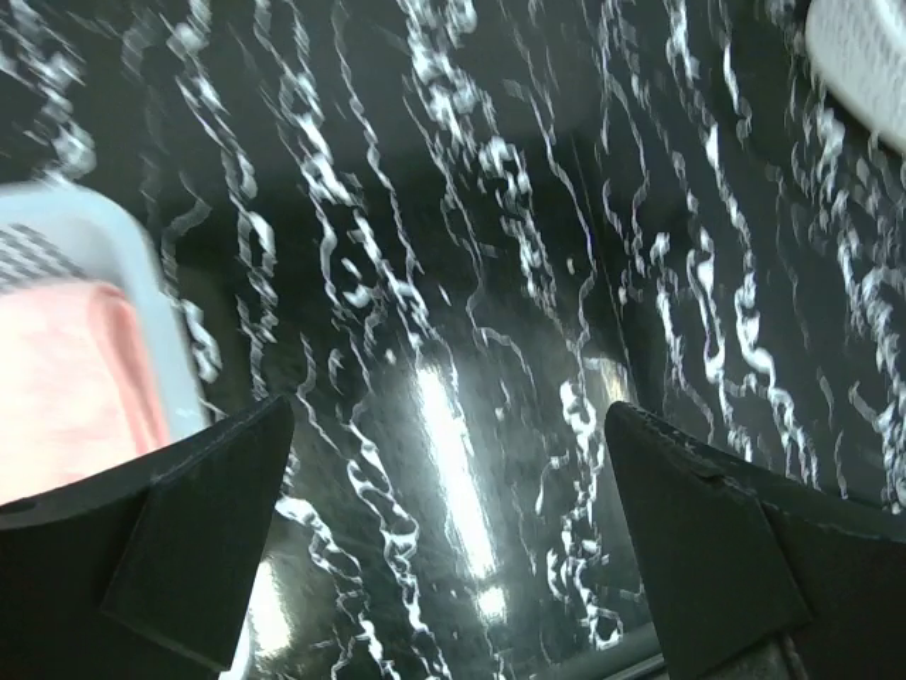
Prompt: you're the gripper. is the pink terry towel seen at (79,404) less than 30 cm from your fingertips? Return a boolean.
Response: True

